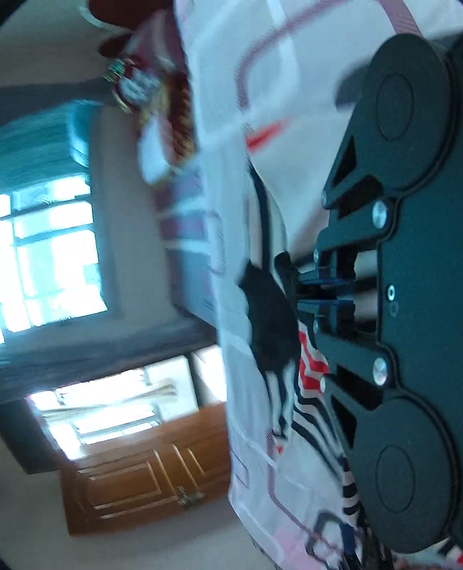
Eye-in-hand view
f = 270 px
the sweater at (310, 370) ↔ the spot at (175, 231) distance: 1.42 meters
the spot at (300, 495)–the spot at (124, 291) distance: 1.69 meters
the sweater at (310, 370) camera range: 0.27 meters
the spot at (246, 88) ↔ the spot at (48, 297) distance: 1.92 meters
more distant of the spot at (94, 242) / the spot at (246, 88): the spot at (94, 242)
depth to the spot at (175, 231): 1.53 meters
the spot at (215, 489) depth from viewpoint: 1.49 meters
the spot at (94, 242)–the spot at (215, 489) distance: 1.96 meters
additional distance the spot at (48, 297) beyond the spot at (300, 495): 1.18 meters
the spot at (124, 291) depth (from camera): 1.72 meters
